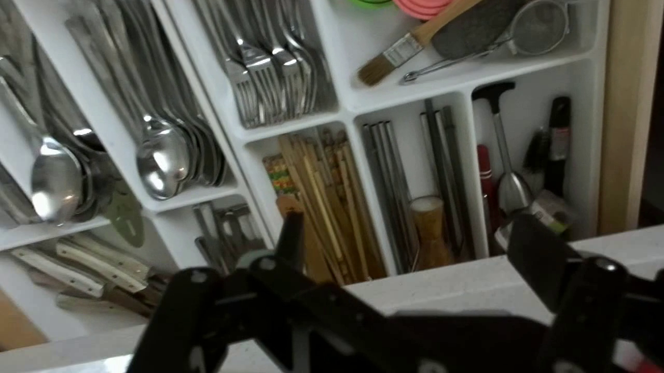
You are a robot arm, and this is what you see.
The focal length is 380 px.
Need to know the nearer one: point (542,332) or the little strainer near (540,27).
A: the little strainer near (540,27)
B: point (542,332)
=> B
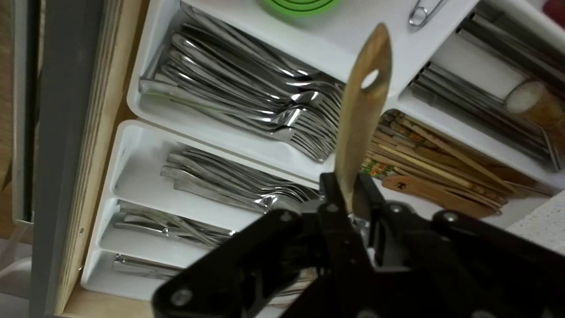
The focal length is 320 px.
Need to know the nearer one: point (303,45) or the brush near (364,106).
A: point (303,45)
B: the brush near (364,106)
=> B
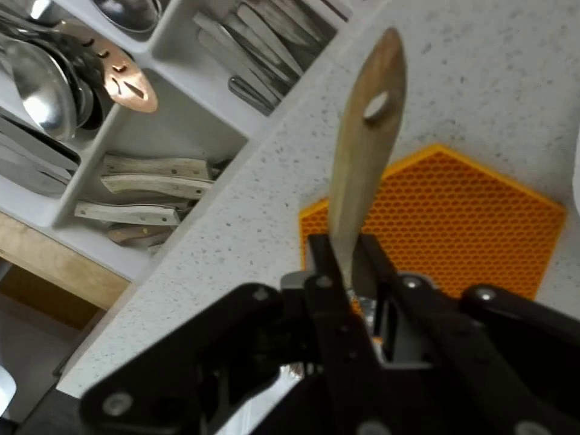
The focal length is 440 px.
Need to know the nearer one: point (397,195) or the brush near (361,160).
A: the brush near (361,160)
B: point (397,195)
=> A
